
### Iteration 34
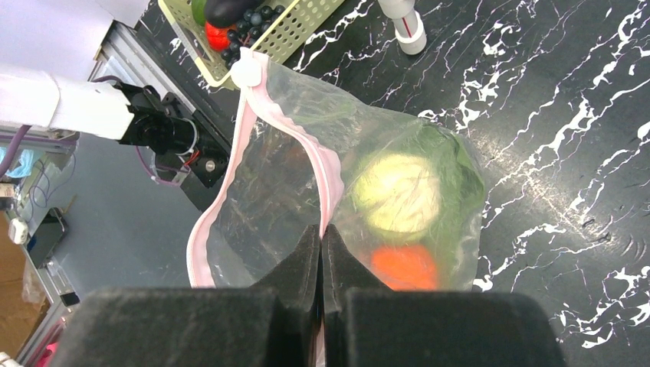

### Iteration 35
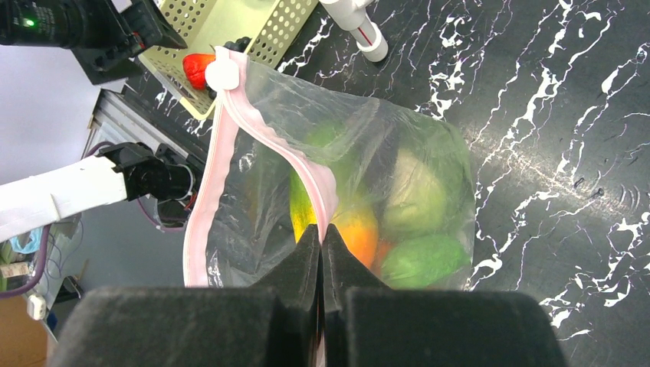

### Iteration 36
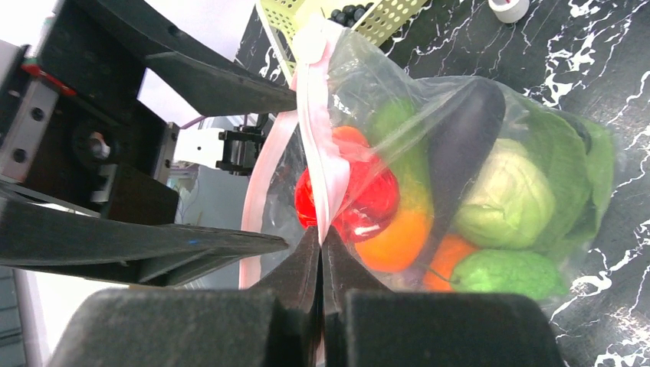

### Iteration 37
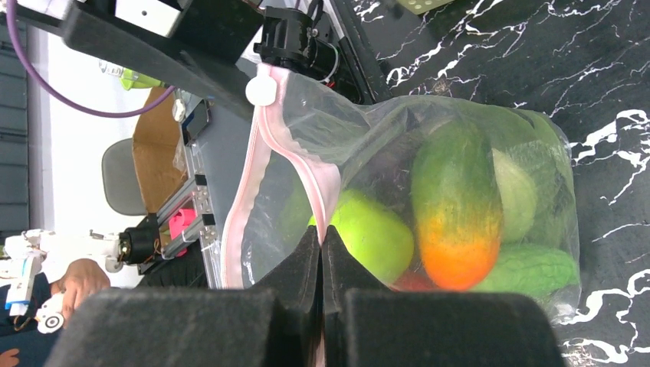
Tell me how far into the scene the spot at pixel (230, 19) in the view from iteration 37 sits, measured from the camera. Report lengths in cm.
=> 20.6 cm
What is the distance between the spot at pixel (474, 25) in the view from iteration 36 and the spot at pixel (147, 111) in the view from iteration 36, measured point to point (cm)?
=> 40.3 cm
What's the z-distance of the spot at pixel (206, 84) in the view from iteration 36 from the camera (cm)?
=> 20.0 cm
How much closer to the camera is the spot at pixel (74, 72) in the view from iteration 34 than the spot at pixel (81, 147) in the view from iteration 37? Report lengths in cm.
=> 95.0 cm
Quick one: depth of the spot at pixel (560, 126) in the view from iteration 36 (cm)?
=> 35.4 cm
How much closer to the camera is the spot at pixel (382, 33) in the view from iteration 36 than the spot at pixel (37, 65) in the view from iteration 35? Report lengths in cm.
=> 12.5 cm
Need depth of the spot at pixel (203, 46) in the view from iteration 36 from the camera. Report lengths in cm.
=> 19.0 cm
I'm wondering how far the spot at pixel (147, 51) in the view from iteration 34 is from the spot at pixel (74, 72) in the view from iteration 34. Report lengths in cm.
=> 18.6 cm
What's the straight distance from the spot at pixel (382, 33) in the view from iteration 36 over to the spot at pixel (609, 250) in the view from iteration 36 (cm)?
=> 38.5 cm
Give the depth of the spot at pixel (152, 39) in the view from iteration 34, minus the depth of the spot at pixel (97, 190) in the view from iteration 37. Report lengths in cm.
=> -93.0 cm
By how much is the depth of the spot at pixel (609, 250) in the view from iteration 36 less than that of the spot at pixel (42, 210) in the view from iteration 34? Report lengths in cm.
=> 43.8 cm
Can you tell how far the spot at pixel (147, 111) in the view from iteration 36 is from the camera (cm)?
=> 21.0 cm
